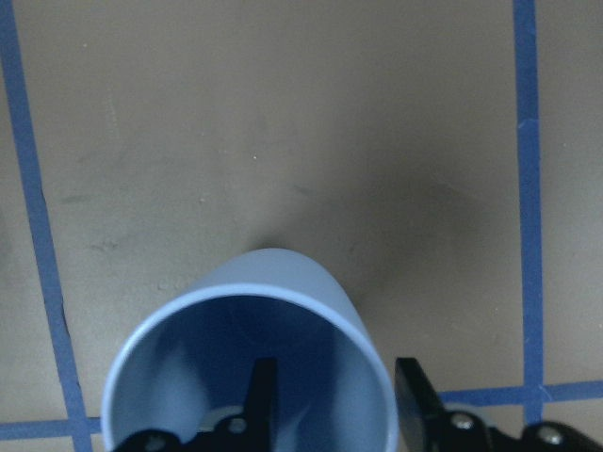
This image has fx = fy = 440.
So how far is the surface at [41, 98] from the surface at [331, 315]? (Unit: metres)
0.181 metres

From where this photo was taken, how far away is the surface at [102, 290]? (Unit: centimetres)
21.8 centimetres

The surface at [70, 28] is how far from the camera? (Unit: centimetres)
19.9 centimetres

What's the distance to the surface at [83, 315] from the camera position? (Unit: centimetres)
22.0 centimetres

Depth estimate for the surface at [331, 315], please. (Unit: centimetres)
10.9 centimetres

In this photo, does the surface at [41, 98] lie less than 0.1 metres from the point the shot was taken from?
no

